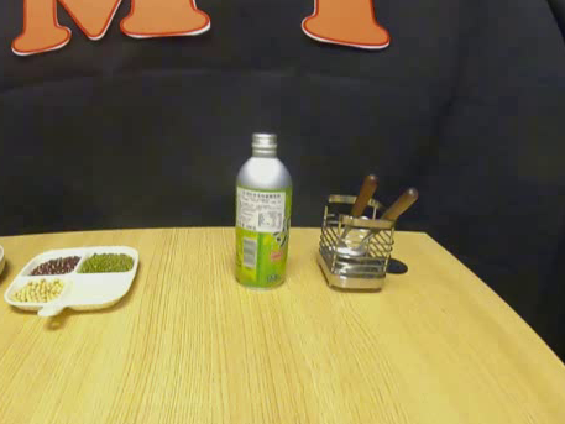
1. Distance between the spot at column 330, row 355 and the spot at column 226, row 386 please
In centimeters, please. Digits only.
10.1
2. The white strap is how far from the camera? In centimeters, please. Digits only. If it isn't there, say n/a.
n/a
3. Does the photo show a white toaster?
No
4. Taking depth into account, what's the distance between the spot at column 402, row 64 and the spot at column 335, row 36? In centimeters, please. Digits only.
12.9
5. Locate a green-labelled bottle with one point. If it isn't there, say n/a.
column 262, row 214
